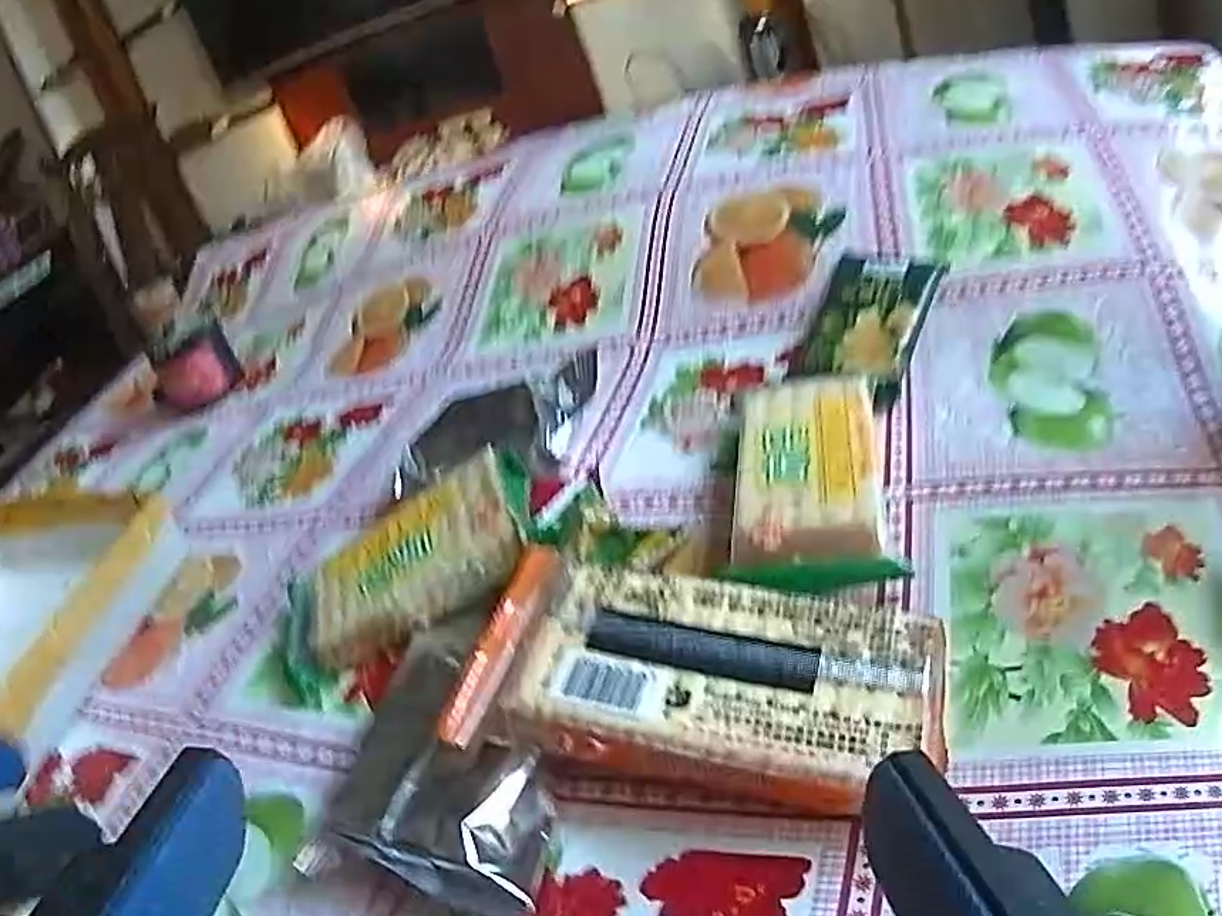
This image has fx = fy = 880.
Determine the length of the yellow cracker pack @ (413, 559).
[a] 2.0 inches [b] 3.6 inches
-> [b] 3.6 inches
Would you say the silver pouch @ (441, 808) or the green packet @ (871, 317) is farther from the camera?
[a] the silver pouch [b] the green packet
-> [b] the green packet
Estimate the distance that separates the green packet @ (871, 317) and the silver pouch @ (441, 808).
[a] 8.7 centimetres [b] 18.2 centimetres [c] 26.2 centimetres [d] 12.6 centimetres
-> [c] 26.2 centimetres
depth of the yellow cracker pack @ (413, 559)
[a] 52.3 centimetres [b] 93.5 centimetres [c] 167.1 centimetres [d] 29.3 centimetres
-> [d] 29.3 centimetres
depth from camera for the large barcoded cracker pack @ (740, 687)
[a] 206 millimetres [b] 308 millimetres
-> [a] 206 millimetres
